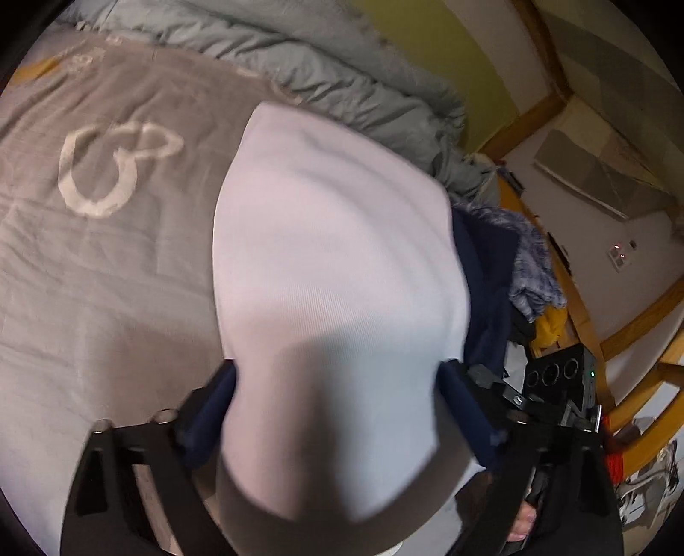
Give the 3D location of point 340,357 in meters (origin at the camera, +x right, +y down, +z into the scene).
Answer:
(-0.001, 0.029, 0.108)

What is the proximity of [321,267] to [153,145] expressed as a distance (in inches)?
7.22

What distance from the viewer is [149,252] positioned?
0.387 ft

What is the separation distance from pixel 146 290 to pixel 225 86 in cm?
35.2

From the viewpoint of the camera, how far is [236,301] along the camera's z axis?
0.12 m

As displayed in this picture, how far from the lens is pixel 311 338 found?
11.0 centimetres

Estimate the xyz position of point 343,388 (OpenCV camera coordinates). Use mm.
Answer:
(1, 42, 105)

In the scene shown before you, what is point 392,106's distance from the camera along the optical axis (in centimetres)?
46.6

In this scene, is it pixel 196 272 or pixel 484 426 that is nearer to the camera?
pixel 484 426

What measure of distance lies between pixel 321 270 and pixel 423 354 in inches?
2.47

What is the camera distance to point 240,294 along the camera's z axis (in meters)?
0.12

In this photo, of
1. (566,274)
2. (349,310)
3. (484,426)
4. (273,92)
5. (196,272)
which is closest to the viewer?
(484,426)

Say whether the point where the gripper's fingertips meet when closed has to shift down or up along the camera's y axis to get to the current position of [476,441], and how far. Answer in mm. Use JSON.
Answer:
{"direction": "down", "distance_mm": 19}

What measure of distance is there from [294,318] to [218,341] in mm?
47

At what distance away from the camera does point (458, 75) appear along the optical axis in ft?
2.26

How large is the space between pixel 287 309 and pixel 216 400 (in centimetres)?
5.0

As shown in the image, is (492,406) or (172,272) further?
(172,272)

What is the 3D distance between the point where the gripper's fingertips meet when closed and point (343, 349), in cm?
2.3

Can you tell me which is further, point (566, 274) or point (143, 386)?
point (566, 274)

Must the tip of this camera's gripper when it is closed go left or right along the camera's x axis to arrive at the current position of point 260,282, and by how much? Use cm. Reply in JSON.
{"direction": "left", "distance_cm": 3.8}

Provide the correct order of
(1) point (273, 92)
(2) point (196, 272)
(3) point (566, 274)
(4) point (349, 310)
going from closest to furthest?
(4) point (349, 310), (2) point (196, 272), (1) point (273, 92), (3) point (566, 274)

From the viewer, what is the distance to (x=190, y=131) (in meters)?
0.19

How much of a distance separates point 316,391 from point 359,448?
0.102ft

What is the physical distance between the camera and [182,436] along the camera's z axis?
63 mm

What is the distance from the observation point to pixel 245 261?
0.13 meters

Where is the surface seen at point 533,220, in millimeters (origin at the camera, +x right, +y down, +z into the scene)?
(769, -271, 822)

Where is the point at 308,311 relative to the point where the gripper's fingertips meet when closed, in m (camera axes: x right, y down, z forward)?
(-0.014, -0.025, -0.018)
